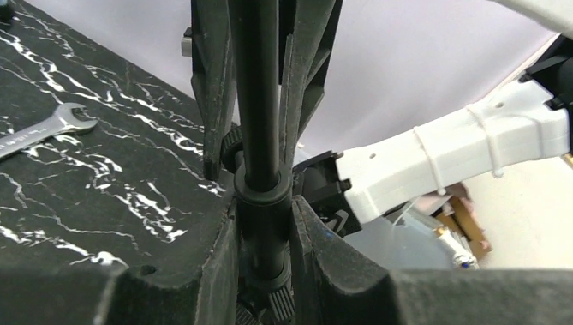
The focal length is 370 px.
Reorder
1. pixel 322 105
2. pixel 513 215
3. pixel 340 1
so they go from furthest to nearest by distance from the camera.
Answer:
pixel 513 215 → pixel 322 105 → pixel 340 1

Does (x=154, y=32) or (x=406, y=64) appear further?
(x=406, y=64)

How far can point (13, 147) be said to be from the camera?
0.339 m

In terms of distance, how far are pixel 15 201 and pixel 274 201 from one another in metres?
0.305

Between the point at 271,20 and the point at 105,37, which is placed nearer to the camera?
the point at 271,20

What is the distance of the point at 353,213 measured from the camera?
0.367 m

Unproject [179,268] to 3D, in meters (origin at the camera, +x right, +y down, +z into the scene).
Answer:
(-0.022, 0.021, 0.074)

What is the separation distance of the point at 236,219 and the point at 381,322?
0.292 ft

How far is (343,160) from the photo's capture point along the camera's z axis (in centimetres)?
38.1

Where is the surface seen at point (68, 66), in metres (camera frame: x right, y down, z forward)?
(-0.285, -0.126, 0.468)

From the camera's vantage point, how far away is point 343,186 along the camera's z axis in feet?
1.172

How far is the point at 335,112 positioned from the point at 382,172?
324 mm

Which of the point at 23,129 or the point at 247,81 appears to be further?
the point at 23,129

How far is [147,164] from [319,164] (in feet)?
0.680

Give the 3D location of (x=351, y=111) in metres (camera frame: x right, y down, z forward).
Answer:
(0.115, -0.091, 0.660)

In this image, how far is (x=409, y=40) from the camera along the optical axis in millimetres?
581

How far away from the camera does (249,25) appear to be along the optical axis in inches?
3.06

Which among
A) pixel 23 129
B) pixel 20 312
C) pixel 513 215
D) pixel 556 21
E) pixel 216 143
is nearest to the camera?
pixel 20 312

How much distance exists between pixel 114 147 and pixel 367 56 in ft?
1.320

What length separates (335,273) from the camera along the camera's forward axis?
0.073 metres

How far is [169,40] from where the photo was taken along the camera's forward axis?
22.60 inches

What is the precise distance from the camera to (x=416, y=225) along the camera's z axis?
0.791 m

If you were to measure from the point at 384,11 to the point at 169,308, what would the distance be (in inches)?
22.97
